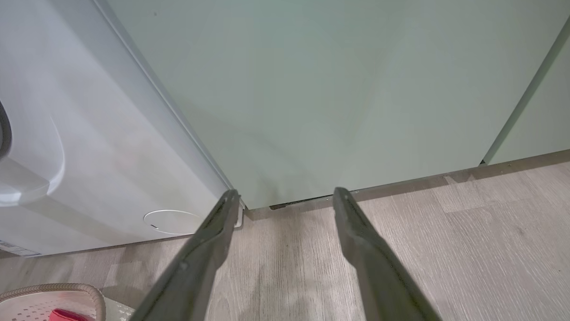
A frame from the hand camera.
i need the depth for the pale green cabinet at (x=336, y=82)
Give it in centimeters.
23.6 centimeters
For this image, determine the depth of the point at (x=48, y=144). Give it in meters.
0.275 meters
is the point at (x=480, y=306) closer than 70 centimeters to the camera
yes
